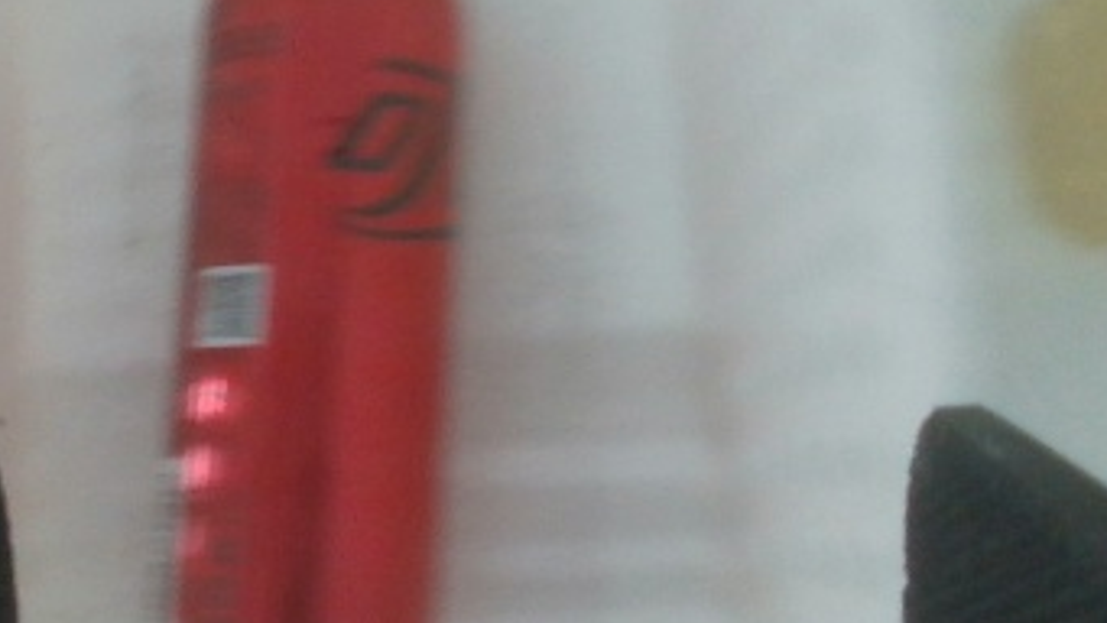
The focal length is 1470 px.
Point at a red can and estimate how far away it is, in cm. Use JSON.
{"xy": [319, 254], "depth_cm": 25.6}
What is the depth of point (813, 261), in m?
0.251
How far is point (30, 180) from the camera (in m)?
0.329
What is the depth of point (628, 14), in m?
0.321
